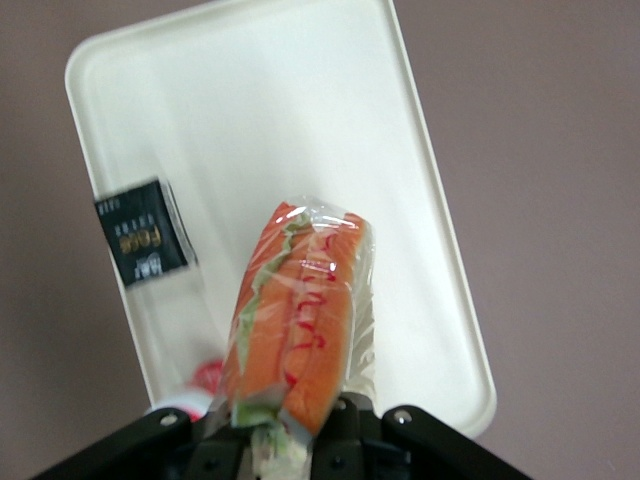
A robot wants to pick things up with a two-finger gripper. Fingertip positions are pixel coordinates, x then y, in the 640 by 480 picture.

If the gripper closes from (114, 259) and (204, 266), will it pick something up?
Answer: Yes

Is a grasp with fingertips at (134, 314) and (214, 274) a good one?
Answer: No

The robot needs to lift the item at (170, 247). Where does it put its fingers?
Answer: [[142, 180], [166, 285]]

